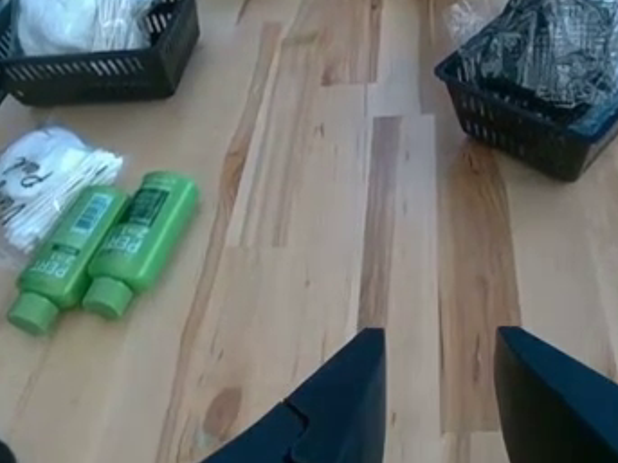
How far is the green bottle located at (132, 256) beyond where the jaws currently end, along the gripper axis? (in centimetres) About 21.3 cm.
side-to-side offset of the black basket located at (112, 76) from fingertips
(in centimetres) 22.2 cm to the left.
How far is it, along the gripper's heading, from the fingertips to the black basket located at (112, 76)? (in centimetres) About 35.6 cm.
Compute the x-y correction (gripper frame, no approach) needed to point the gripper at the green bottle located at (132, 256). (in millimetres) 160 mm to the left, 66 mm down.
